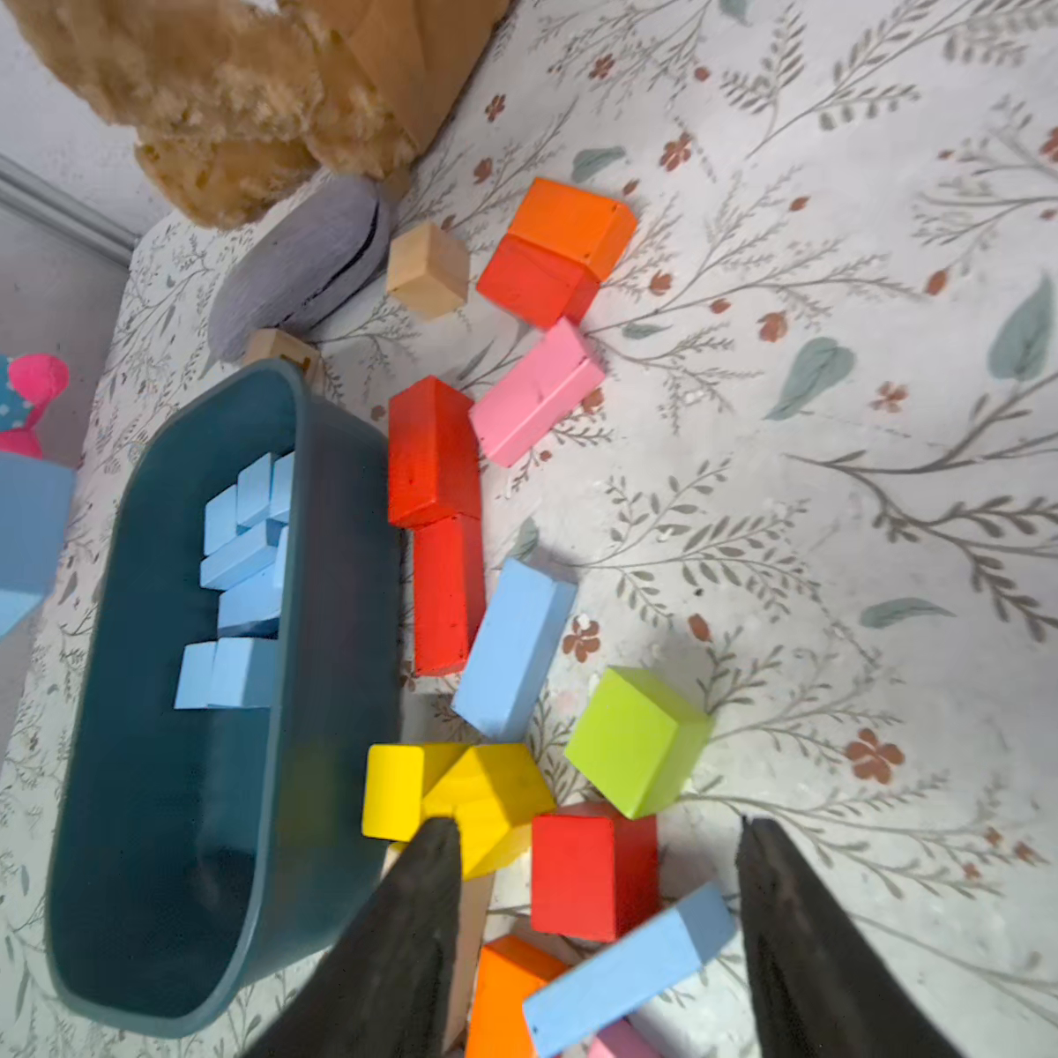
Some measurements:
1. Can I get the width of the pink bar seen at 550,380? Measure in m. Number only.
0.030
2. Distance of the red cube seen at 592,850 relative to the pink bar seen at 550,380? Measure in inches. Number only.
6.5
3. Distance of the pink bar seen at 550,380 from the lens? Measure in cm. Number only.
24.9
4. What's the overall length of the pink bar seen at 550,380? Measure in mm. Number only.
61
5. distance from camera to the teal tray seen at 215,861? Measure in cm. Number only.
30.1
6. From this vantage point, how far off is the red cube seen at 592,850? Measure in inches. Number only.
6.9
